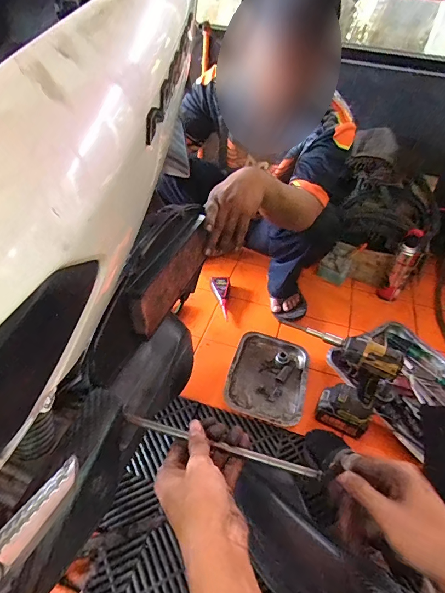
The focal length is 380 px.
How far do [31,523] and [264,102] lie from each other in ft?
3.52

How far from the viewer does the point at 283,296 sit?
3.878ft

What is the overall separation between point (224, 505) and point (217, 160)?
91.4 centimetres

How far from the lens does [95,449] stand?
0.39 metres

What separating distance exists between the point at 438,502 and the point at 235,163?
2.892ft

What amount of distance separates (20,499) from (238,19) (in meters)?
1.04

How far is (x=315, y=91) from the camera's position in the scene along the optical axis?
906 millimetres

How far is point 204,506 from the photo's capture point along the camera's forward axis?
0.31 meters

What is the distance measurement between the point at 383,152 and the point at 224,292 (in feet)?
2.30

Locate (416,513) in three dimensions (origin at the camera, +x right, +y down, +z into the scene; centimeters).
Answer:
(17.2, 19.3, 33.8)

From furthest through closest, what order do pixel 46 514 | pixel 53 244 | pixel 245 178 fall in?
pixel 245 178
pixel 46 514
pixel 53 244

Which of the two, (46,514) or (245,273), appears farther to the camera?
(245,273)

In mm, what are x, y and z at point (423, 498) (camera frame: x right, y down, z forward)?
(183, 184, 347)

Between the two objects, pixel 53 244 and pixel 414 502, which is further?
pixel 414 502

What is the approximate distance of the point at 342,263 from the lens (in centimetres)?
125.8

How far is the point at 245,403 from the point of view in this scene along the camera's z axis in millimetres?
890

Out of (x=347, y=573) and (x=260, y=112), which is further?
(x=260, y=112)

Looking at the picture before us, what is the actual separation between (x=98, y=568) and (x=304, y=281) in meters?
0.93

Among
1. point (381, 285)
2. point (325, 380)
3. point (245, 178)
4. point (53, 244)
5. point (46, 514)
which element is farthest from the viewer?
point (381, 285)

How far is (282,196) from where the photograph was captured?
2.349 feet

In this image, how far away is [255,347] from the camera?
1.03m

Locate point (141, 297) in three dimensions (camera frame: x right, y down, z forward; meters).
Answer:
(-0.098, 0.002, 0.460)

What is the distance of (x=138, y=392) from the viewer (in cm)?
50.3
